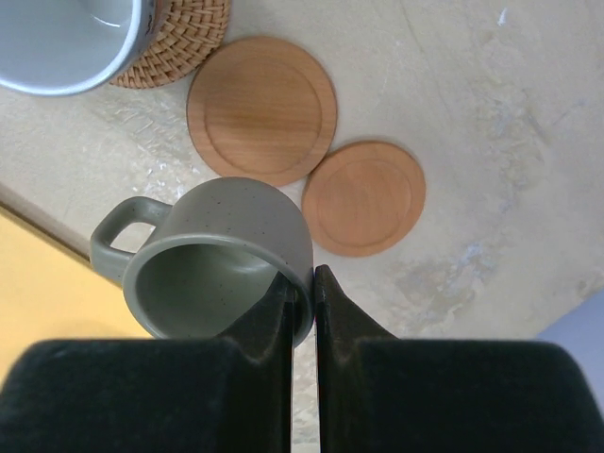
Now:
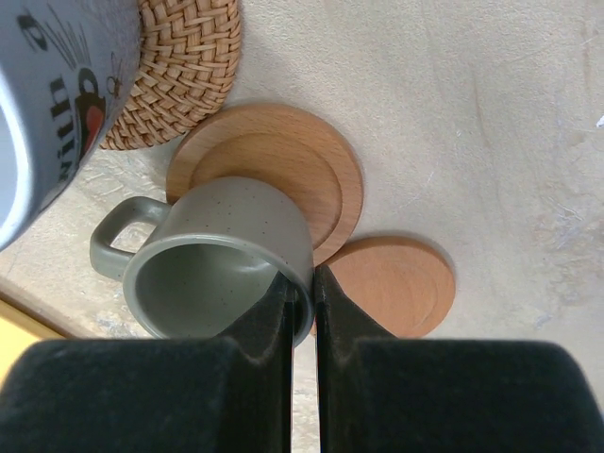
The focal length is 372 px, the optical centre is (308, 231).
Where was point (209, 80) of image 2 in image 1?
[211, 21]
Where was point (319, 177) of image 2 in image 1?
[301, 91]
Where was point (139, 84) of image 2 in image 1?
[162, 30]
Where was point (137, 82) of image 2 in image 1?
[160, 29]
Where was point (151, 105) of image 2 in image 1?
[171, 46]
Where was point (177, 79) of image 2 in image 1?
[189, 23]
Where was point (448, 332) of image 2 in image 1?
[429, 229]
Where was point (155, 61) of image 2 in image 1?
[172, 10]
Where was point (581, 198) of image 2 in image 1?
[504, 88]
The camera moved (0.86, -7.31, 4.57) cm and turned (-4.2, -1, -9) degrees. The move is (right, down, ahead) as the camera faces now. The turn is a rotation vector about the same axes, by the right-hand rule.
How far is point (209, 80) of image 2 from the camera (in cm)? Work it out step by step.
Same point in image 1: (211, 21)
Lens distortion: small
With the camera's turn undone = (211, 21) rotated by (4.2, 1, 9) degrees = (251, -29)
Shift in y = -29 - 80 = -109 px
Pixels from centre = -29 - 231 = -260 px
Depth = (focal length × move down - pixels from centre × move ahead) / shift = (372 × (-7.31) - (-260) × 4.57) / (-109) = (-2719.32 - (-1188.2)) / (-109) = -1531.12 / (-109) = 14.0 cm
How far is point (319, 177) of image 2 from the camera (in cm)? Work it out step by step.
Same point in image 1: (301, 91)
Lens distortion: small
With the camera's turn undone = (301, 91) rotated by (4.2, 1, 9) degrees = (332, 60)
Shift in y = 60 - 177 = -117 px
Pixels from centre = 60 - 231 = -171 px
Depth = (focal length × move down - pixels from centre × move ahead) / shift = (372 × (-7.31) - (-171) × 4.57) / (-117) = (-2719.32 - (-781.47)) / (-117) = -1937.85 / (-117) = 16.6 cm
